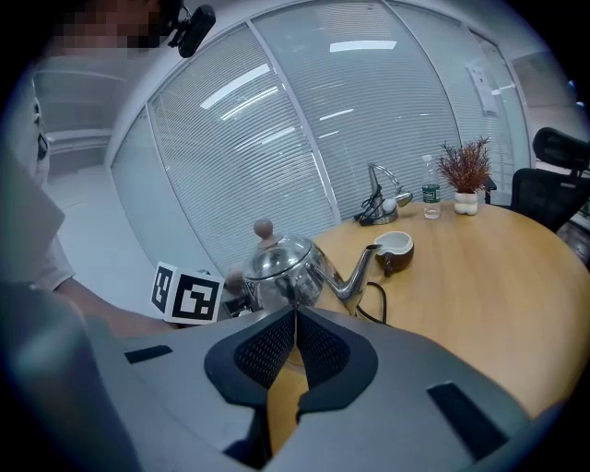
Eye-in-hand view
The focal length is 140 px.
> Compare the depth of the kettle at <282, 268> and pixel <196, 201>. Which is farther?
Pixel <196, 201> is farther.
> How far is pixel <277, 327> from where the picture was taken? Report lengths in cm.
Around 8.0 centimetres.
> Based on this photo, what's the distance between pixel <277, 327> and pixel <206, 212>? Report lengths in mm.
Straight line: 1076 millimetres.
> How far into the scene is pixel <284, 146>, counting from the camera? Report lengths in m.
Pixel <284, 146> sits about 0.707 metres away.
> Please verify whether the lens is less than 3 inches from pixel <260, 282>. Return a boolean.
False
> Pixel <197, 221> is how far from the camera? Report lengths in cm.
94.7 centimetres from the camera.
